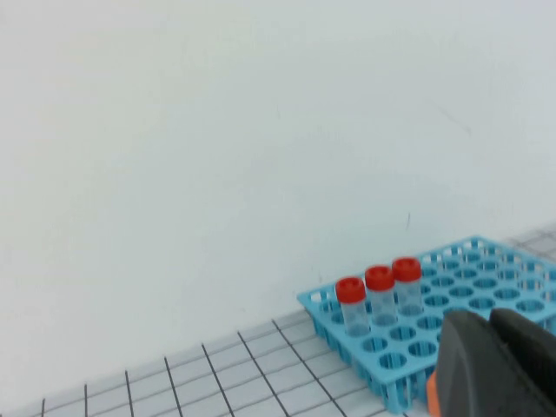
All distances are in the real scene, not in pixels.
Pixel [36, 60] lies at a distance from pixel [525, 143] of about 0.63 m.
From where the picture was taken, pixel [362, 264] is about 0.70 m away.
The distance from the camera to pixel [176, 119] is 0.57 m.
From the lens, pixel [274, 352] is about 0.60 m away.
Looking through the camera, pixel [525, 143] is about 0.75 m away.
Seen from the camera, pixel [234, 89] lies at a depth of 0.58 m.
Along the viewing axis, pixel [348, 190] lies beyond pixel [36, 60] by 0.16 m.
